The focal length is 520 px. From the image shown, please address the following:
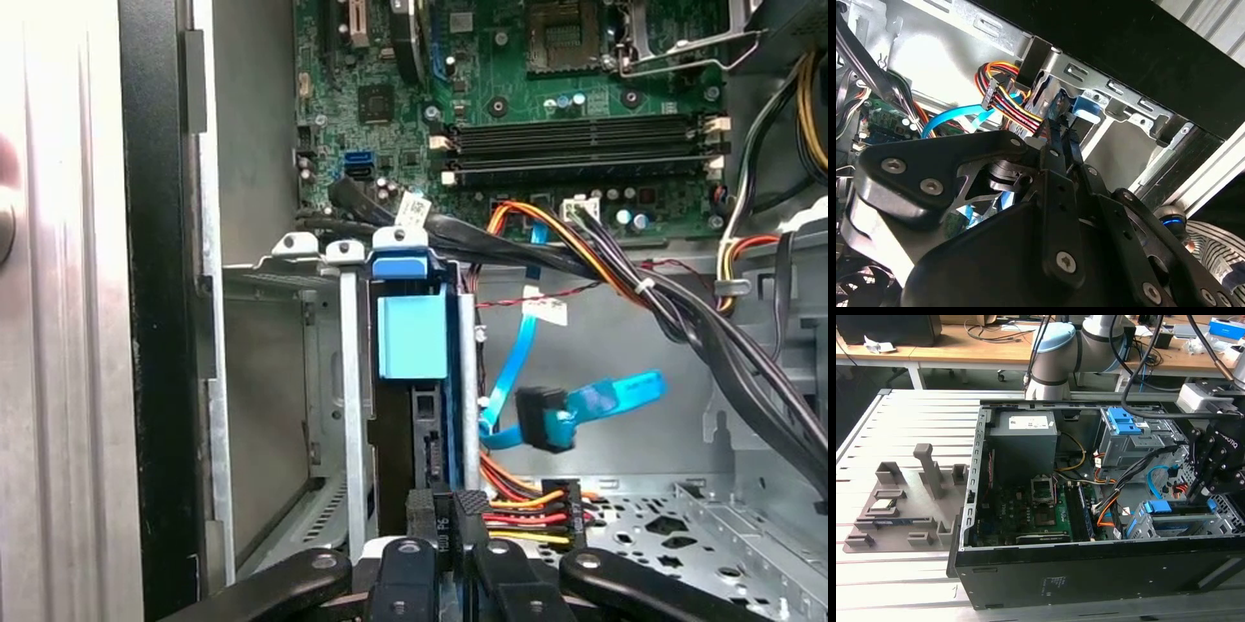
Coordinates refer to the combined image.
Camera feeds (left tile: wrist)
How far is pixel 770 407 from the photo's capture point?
0.608 ft

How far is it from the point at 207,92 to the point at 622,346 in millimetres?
260

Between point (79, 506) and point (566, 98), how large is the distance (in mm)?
407

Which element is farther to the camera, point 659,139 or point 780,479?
point 659,139

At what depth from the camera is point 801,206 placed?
0.286 m

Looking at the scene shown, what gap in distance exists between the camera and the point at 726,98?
29.1cm

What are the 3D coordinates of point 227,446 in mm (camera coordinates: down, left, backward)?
(40, 58, -160)

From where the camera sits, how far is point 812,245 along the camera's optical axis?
0.208 m

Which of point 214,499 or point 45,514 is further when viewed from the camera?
point 45,514

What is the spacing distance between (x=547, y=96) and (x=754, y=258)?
0.460ft

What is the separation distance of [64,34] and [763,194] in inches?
17.96

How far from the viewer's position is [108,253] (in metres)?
0.343

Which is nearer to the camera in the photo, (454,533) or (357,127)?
(454,533)

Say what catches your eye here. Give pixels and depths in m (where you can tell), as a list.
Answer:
- blue data cable [582, 403]
- disk [416, 427]: 0.168 m
- red-yellow-black power lead [523, 513]: 0.168 m

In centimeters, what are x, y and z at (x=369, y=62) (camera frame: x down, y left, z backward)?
(-15.1, 2.5, -30.3)

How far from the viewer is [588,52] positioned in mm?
289

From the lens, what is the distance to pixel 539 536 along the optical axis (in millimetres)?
167

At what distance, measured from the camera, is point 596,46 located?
0.288 m
